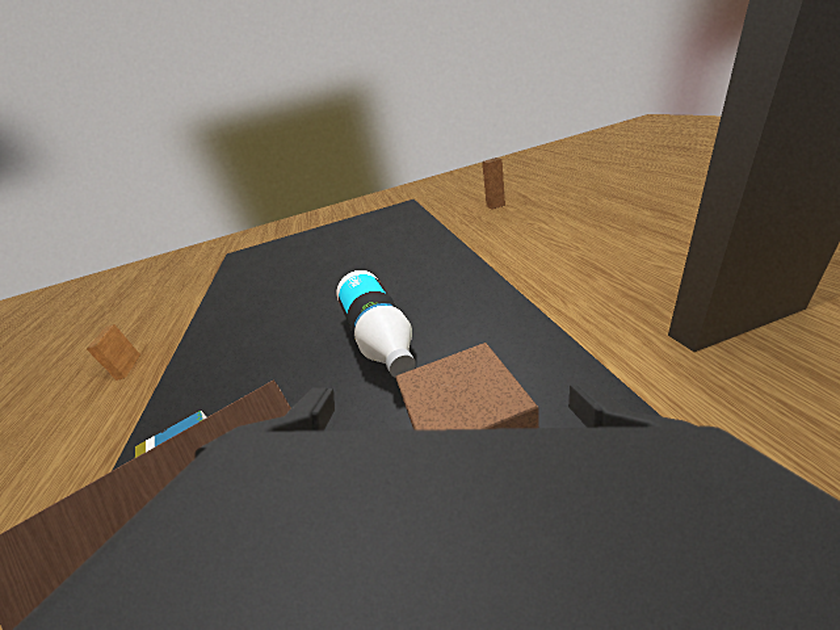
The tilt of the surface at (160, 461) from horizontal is 43°.
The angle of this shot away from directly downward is 56°.
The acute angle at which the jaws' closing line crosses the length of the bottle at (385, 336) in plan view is 68°.
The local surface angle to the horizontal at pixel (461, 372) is 0°.
